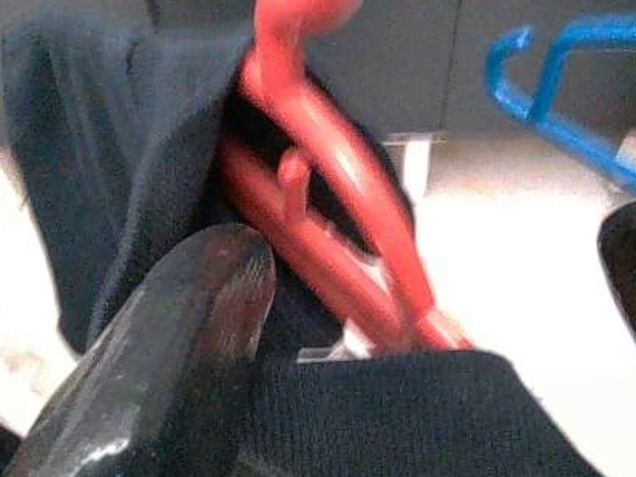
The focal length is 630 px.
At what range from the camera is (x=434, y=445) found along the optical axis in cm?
10.2

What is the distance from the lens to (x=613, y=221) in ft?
0.32

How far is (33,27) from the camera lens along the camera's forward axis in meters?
0.17

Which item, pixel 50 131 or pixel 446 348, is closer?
pixel 446 348

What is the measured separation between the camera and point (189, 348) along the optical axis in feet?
0.21

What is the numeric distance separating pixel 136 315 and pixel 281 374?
0.04 m

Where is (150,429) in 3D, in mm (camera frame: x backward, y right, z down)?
(-58, -16, 18)

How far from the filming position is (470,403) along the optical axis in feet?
0.34

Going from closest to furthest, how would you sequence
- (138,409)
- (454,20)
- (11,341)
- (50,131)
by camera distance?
(138,409), (50,131), (454,20), (11,341)

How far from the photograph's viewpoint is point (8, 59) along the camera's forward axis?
179 millimetres

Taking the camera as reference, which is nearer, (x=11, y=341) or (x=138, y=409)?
(x=138, y=409)

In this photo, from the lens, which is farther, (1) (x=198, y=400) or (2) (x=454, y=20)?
(2) (x=454, y=20)

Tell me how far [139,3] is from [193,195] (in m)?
0.70

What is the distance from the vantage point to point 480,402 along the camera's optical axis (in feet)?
0.34

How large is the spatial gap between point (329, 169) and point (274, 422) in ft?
0.16

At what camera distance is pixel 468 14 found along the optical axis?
0.74m

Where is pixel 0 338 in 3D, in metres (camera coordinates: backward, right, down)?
(-0.943, -0.472, 0.151)

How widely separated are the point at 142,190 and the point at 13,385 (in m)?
0.91

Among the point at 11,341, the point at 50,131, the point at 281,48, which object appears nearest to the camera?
the point at 281,48

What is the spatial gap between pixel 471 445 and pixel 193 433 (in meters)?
0.06

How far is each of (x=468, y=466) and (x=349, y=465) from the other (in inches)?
0.77

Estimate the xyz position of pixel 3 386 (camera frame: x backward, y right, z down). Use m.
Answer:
(-0.903, -0.450, 0.214)

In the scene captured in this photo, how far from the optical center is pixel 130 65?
149 mm
